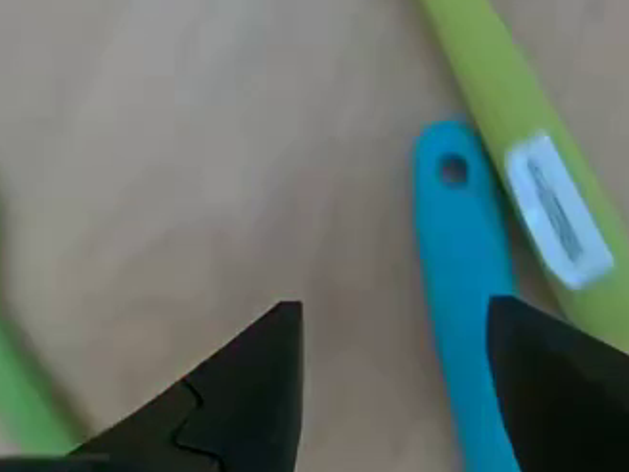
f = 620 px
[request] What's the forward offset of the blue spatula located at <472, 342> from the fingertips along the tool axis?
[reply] Something like 1.1 cm.
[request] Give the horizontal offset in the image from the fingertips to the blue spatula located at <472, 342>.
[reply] Roughly 1.8 cm to the right.
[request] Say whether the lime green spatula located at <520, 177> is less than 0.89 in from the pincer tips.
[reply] no
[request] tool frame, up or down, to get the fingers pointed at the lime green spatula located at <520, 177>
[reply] Go up.
